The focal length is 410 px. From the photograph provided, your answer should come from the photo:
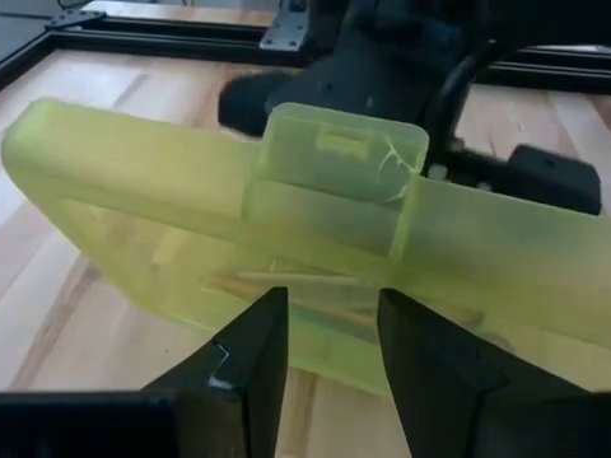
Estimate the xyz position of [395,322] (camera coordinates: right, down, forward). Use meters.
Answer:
(0.020, 0.021, 0.091)

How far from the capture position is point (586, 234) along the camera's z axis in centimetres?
9.7

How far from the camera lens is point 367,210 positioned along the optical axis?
0.099 metres

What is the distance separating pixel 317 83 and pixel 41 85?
455 mm

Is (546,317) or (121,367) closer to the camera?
(546,317)

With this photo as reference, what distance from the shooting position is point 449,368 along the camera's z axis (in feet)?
0.217

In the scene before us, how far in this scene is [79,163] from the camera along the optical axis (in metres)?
0.116

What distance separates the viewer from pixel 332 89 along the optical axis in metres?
0.152

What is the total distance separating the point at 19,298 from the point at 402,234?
28.1 cm

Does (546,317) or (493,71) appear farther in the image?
(493,71)

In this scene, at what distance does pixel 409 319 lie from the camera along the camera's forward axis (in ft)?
0.277

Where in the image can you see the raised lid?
[306, 286]

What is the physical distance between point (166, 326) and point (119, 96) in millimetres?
314

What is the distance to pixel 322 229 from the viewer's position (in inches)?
3.97

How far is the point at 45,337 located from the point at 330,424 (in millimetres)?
184

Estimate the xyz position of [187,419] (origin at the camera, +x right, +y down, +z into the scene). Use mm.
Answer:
(-10, 17, 36)

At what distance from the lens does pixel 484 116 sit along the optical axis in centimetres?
44.8

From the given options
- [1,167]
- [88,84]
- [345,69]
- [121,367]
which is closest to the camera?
[345,69]
